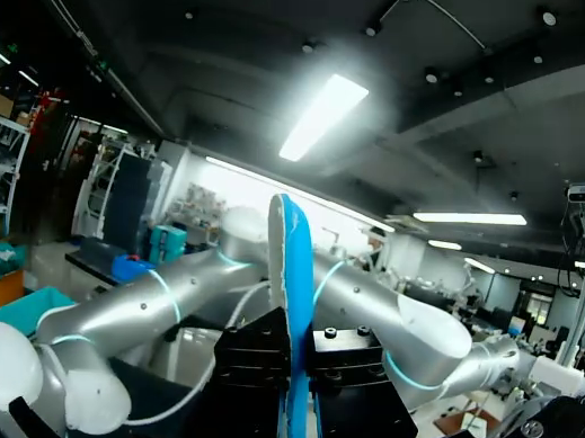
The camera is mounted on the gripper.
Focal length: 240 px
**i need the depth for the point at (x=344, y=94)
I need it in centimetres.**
160.6

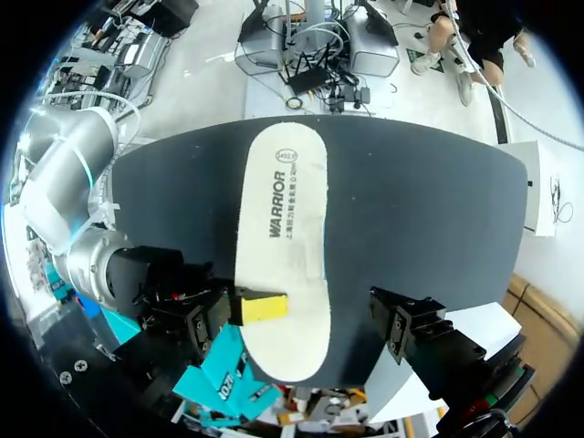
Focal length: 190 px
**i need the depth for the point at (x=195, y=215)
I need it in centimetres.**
33.7

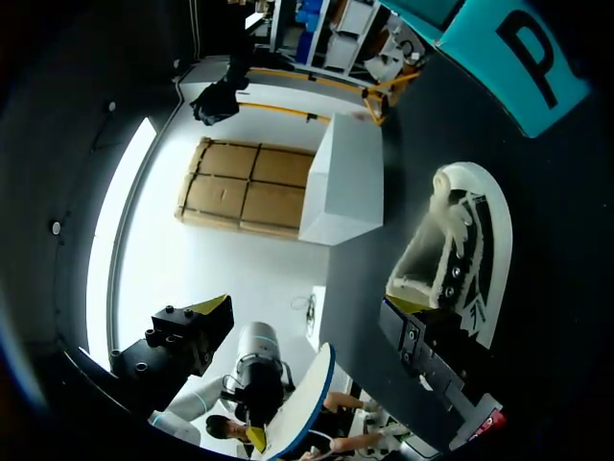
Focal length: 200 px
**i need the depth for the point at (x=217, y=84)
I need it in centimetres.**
115.2

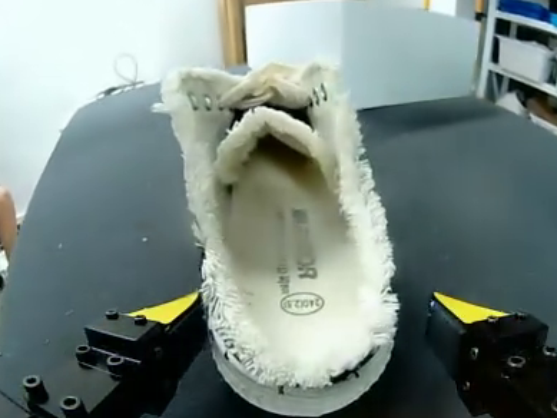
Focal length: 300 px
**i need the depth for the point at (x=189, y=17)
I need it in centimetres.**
118.9

